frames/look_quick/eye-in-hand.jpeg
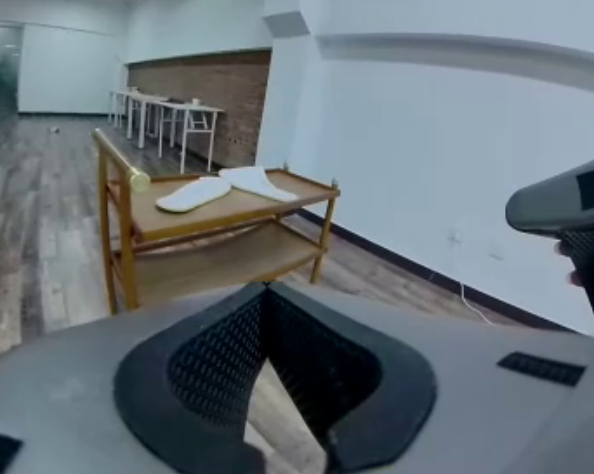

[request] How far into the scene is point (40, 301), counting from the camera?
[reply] 0.88 m
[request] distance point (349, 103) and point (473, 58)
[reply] 0.87 m
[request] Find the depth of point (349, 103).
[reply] 1.74 m
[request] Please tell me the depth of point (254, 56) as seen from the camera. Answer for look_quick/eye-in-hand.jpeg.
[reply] 2.17 m
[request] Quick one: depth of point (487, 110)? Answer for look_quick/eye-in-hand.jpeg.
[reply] 1.24 m
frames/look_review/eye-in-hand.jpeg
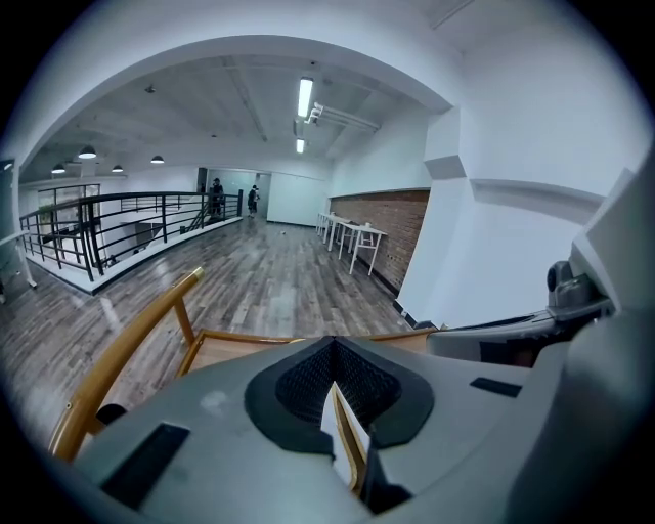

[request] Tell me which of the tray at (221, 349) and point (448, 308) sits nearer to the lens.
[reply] the tray at (221, 349)
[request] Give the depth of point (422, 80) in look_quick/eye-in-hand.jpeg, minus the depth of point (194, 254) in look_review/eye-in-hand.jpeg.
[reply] -0.70 m
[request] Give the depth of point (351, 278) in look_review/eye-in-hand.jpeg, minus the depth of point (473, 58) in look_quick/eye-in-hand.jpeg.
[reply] 1.15 m
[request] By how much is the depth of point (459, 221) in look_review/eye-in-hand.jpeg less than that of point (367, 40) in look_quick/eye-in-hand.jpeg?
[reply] 0.43 m
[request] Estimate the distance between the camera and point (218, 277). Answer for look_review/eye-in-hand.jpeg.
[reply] 1.65 m
